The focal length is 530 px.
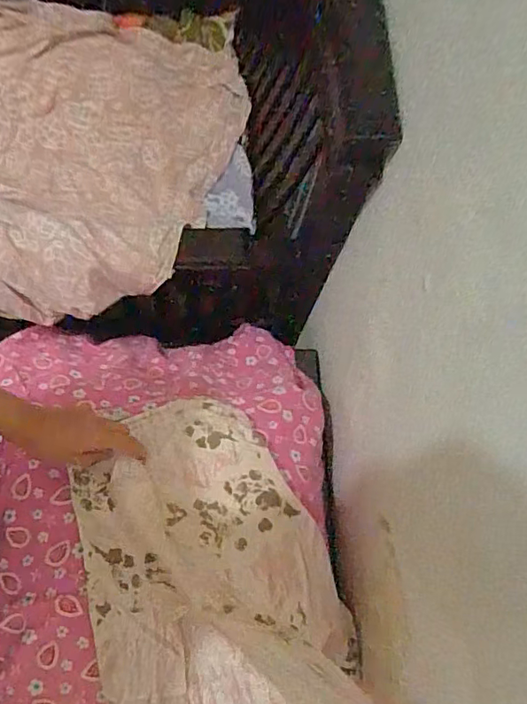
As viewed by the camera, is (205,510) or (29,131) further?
(29,131)

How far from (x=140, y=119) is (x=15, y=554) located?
797 millimetres

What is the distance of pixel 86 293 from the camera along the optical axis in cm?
79.2

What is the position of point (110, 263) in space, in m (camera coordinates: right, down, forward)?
(-0.224, -0.120, 0.789)

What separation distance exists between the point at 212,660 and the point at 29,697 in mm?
213

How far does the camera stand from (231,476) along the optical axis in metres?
0.616

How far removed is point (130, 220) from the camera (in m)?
0.908

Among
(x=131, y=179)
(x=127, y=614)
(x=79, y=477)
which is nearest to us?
(x=127, y=614)

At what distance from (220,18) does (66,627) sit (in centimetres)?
110.2

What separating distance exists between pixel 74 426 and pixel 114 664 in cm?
25.8

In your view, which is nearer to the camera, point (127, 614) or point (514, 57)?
point (127, 614)

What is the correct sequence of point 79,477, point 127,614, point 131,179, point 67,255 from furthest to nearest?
1. point 131,179
2. point 67,255
3. point 79,477
4. point 127,614

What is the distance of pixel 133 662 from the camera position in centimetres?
50.1

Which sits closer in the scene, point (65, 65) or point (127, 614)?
point (127, 614)

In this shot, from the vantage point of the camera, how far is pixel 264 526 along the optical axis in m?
0.600

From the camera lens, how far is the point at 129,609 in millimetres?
524

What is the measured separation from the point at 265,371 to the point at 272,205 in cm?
26.4

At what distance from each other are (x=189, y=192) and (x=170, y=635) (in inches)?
28.50

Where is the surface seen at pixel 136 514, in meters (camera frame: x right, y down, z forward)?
(-0.142, 0.183, 0.564)

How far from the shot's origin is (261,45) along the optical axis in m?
1.076

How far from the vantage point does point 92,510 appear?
571 millimetres

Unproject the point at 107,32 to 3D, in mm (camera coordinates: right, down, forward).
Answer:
(-298, -575, 1095)

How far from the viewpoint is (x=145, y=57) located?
1.086 m
